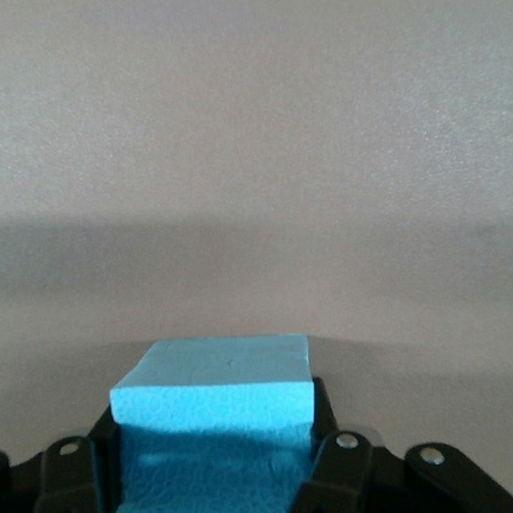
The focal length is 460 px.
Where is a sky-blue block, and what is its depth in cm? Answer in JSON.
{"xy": [212, 412], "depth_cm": 12.2}
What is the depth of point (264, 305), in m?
0.181
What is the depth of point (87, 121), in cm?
18.0
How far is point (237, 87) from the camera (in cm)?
17.5
